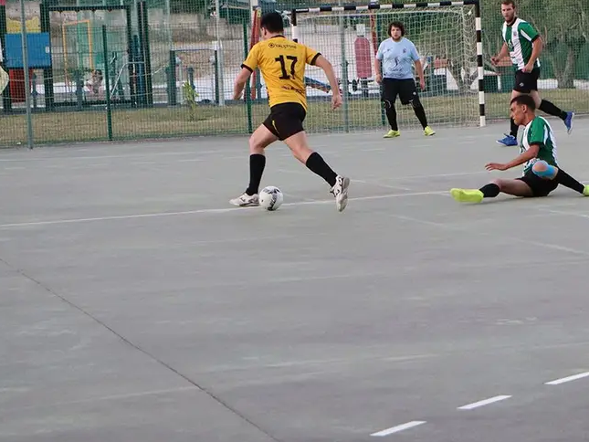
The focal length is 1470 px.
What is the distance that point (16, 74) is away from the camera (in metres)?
35.3

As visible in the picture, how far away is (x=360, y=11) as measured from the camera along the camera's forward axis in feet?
88.6

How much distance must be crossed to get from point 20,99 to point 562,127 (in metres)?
12.1

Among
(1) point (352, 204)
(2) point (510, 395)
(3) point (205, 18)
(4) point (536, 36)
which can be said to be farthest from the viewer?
(3) point (205, 18)

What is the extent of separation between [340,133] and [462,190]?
14.2m

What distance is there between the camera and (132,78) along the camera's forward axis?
32.2 meters

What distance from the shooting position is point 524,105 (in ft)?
43.8

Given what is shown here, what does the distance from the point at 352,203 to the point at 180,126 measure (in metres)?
16.1

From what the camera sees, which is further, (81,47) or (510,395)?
(81,47)

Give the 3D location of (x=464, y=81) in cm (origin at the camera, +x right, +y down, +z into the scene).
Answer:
(364, -298, 3136)

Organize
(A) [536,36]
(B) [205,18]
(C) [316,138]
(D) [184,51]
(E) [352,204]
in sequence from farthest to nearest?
1. (B) [205,18]
2. (D) [184,51]
3. (C) [316,138]
4. (A) [536,36]
5. (E) [352,204]

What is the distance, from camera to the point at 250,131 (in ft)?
92.5

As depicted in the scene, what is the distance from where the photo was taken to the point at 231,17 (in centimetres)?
4157

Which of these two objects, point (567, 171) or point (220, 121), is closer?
point (567, 171)

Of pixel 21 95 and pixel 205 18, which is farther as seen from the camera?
pixel 205 18

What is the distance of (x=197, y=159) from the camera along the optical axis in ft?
71.6

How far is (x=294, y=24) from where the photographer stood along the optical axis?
26.0 meters

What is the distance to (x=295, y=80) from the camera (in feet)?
47.0

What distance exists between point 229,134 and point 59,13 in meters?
10.8

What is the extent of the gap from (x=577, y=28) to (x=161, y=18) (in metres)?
11.0

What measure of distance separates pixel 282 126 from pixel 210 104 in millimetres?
17811

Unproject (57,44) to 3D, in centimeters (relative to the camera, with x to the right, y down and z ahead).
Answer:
(-705, -525, 4425)

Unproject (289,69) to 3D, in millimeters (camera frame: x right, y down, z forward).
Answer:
(-43, -1468, 14315)
